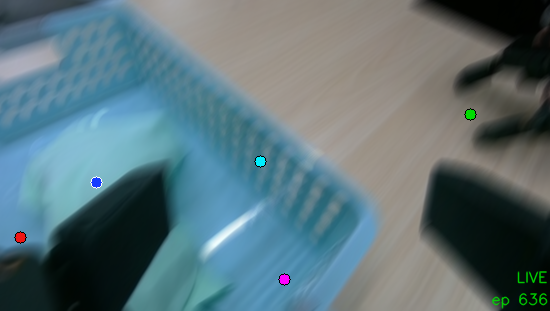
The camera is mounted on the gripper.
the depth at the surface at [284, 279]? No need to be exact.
21cm.
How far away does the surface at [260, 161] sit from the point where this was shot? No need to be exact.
22cm, roughly.
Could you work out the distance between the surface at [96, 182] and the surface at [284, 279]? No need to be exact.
Close to 14cm.
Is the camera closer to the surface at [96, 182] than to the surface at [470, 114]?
yes
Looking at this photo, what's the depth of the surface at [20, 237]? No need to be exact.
I'd say 21cm.
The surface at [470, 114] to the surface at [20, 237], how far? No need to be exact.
Looks like 47cm.
